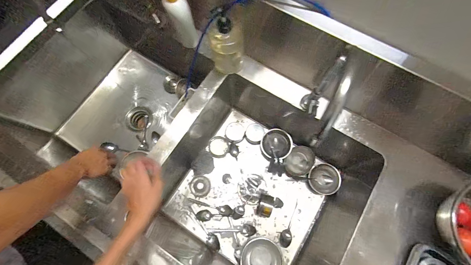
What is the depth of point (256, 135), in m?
0.83
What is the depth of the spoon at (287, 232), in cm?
78.1
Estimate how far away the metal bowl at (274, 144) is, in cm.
84.7
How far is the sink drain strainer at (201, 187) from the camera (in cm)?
82.6
